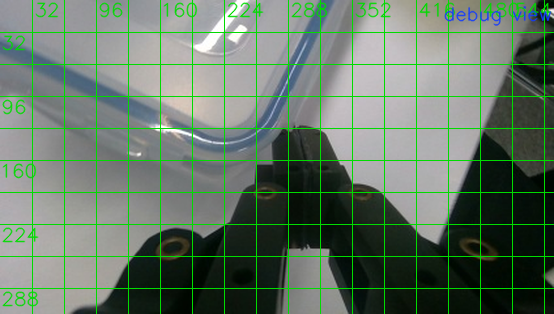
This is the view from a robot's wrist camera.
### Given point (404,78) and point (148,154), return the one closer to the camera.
Point (148,154)

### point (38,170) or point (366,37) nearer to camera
Point (38,170)

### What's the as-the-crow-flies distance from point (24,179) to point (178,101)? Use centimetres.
~7.7 cm

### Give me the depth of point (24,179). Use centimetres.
~12.6 cm

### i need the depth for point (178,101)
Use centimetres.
~15.0 cm

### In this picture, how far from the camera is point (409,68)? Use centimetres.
~18.6 cm

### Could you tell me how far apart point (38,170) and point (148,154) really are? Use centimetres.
~4.9 cm

